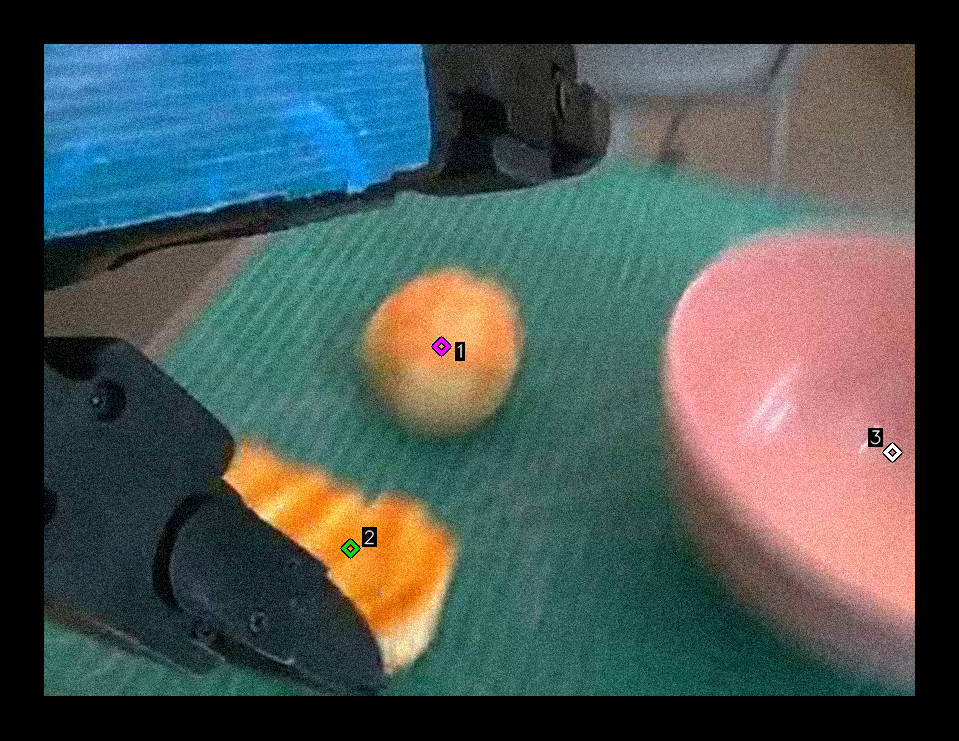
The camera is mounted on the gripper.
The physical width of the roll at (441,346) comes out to 7.7 cm.
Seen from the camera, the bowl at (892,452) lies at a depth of 38.6 cm.
